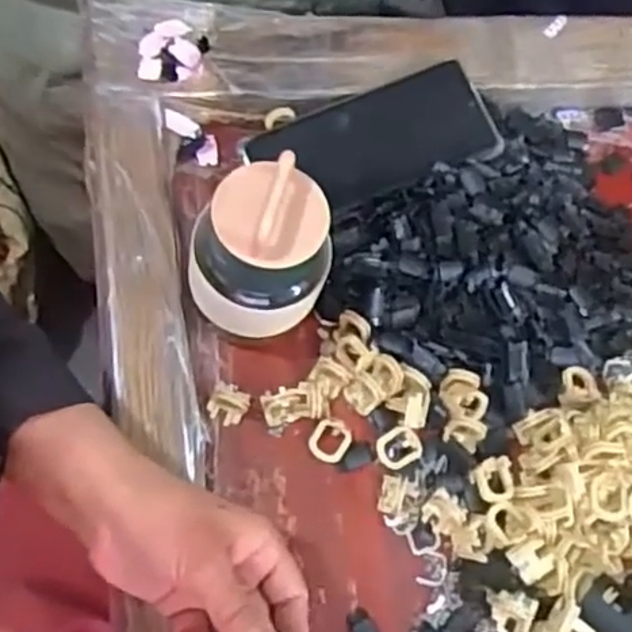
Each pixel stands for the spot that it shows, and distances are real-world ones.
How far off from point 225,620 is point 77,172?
582 mm

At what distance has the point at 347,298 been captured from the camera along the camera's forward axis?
49.4cm

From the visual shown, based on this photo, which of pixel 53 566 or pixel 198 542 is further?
pixel 53 566

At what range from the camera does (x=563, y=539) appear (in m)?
0.461

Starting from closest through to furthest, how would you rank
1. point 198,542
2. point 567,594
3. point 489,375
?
point 198,542 < point 567,594 < point 489,375

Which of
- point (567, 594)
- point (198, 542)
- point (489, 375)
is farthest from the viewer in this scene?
point (489, 375)

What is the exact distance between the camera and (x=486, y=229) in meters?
0.507

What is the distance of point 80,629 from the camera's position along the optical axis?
0.486m

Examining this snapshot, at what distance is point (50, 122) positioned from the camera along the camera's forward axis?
0.756 meters

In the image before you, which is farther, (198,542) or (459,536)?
(459,536)

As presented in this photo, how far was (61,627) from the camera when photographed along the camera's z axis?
18.88 inches

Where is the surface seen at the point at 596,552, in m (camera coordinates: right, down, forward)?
(0.162, 0.137, 0.460)

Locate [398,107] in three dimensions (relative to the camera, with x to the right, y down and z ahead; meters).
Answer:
(0.056, -0.142, 0.534)

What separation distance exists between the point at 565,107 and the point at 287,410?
31.5cm

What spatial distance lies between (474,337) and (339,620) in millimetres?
184

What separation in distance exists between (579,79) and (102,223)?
0.354 metres

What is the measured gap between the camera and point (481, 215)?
509 mm

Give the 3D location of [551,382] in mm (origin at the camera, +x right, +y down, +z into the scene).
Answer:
(153, 43, 513)

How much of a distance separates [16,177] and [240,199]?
0.632m

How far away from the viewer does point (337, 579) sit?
45.1cm

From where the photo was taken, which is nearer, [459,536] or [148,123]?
[459,536]

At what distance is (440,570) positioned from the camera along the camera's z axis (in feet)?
1.513

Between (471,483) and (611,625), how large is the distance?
0.104m
